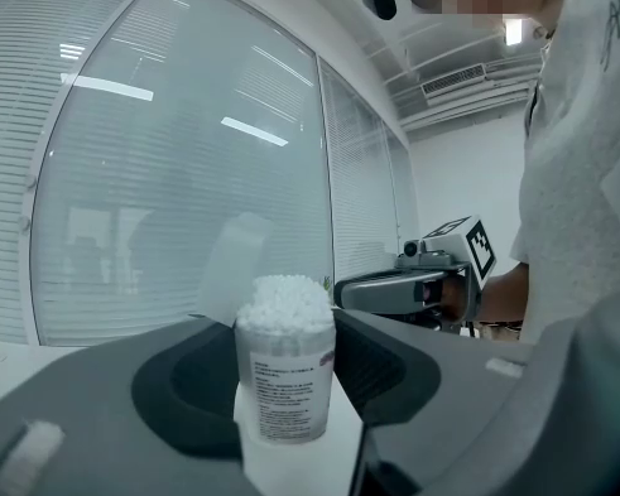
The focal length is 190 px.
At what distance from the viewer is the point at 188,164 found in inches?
17.64

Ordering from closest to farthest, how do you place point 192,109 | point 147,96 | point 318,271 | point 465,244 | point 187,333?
point 187,333 < point 465,244 < point 147,96 < point 192,109 < point 318,271

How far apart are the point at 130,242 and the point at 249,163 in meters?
0.443

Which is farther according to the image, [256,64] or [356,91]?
[356,91]

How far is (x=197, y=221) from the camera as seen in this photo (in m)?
0.481

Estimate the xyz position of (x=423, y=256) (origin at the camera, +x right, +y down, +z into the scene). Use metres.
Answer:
(0.130, 0.013, 0.206)

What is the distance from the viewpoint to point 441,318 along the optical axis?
7.19 inches

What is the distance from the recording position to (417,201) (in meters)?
2.548

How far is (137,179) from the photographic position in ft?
1.145

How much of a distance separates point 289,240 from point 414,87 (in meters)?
3.066

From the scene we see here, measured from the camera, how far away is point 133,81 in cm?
27.8

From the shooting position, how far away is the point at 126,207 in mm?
339

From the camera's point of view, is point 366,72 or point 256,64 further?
point 366,72

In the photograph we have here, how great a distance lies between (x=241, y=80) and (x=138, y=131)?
1.513 ft

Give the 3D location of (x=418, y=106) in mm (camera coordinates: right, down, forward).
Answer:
(1753, -2110, 2289)

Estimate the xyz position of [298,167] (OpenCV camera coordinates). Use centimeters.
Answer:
(-4.5, -34.8, 77.2)

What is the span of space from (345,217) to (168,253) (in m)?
0.841

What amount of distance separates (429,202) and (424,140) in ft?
3.340

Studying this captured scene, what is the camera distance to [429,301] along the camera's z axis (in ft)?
0.540

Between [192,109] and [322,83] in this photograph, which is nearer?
[192,109]

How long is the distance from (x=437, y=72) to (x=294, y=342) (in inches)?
142.46

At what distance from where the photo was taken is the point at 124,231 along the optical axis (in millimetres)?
339

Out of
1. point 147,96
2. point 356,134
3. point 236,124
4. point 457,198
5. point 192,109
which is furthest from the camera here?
point 457,198
